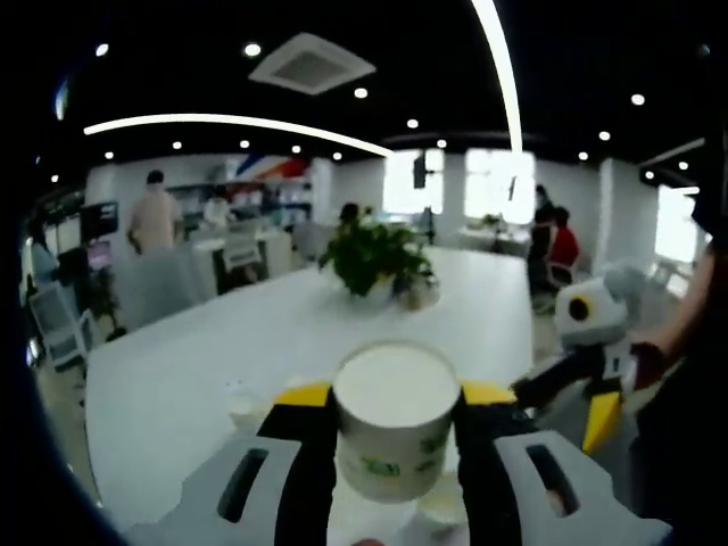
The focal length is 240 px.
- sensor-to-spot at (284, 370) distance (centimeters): 50.9
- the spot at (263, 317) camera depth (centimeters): 75.5
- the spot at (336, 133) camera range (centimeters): 401.2
